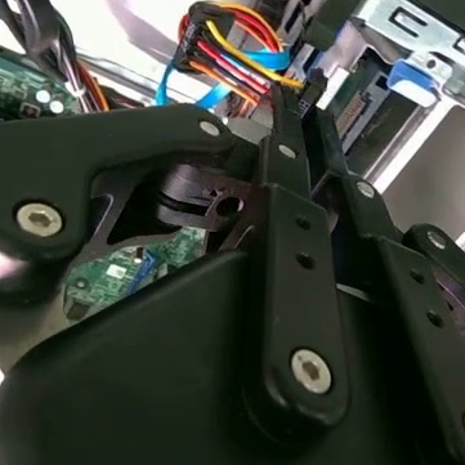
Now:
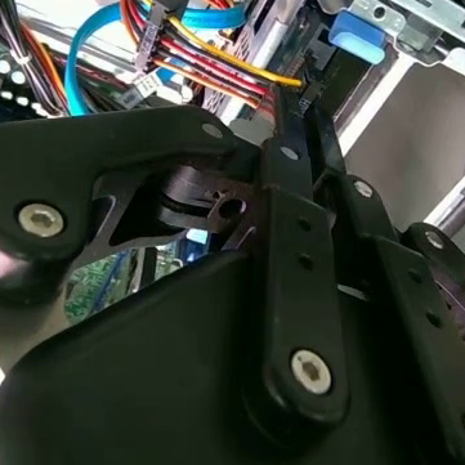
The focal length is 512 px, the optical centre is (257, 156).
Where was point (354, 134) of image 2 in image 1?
[399, 166]
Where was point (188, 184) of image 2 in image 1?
moved
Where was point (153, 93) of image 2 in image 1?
hidden
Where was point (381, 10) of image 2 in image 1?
[433, 62]
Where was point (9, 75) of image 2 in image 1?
[48, 104]
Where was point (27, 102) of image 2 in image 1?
hidden
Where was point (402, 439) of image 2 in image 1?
on the gripper
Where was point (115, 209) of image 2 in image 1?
on the gripper
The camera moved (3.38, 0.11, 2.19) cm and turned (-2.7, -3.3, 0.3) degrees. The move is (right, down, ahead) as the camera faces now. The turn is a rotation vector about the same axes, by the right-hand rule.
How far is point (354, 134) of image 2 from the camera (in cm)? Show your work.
In image 1: (399, 166)
Lens distortion: small
With the camera's turn undone = (399, 166) rotated by (2.7, 3.3, -0.3) degrees = (431, 141)
Parallax in x = 431 - 354 = 77 px
Pixels from centre = 431 - 257 = 174 px
Depth = (focal length × move right - pixels from centre × move ahead) / parallax = (512 × 3.38 - 174 × 2.19) / 77 = (1730.56 - 381.06) / 77 = 1349.5 / 77 = 17.5 cm
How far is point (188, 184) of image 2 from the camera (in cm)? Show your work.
In image 1: it moved, so can't triangulate
Estimated depth ≈ 11.1 cm
